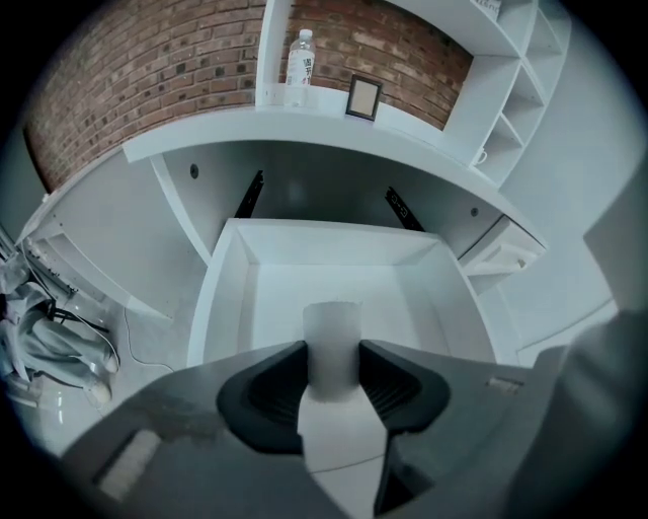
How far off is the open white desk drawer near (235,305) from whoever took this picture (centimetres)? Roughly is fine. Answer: Around 17 cm.
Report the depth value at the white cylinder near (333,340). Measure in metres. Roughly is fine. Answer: Looks like 0.10 m.
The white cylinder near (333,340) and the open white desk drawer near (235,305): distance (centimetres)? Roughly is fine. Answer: Roughly 14 cm.
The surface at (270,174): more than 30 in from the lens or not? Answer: nope
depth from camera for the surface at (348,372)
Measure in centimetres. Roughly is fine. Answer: Looks like 10 cm.
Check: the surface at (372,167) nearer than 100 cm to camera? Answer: yep
